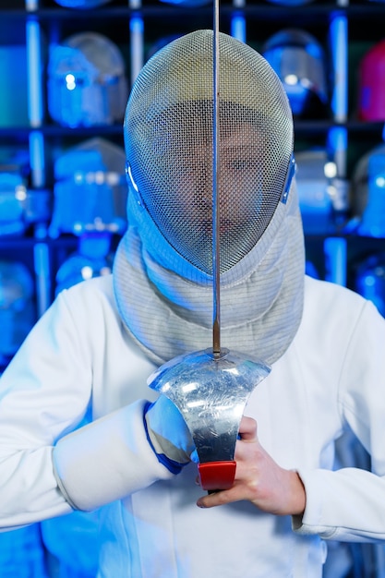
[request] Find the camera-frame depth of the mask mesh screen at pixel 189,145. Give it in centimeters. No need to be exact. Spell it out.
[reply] One hundred seventeen centimetres.
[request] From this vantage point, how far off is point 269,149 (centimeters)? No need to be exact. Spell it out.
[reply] One hundred twenty centimetres.
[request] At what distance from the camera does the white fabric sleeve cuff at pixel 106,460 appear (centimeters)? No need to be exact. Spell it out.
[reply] One hundred fourteen centimetres.
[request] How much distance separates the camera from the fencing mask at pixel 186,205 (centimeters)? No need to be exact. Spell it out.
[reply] One hundred nineteen centimetres.
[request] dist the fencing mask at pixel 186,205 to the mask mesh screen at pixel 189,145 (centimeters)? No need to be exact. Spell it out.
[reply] Seven centimetres.
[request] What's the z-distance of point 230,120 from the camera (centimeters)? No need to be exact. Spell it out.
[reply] One hundred seventeen centimetres.
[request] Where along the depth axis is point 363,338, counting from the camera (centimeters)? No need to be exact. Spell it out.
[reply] One hundred twenty-seven centimetres.
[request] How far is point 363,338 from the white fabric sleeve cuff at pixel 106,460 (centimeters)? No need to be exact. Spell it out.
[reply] Thirty-seven centimetres.
